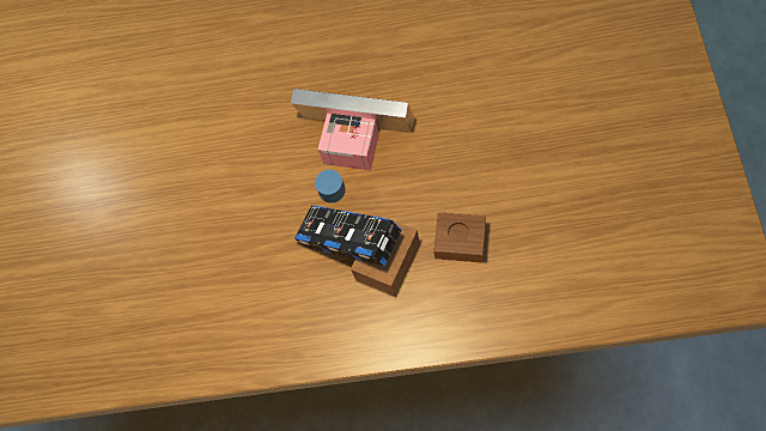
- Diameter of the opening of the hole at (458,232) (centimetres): 2.8 centimeters
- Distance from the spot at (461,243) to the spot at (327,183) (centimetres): 20.4 centimeters
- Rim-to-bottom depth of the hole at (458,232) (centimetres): 0.6 centimeters
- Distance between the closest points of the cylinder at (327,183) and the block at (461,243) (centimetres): 13.9 centimeters
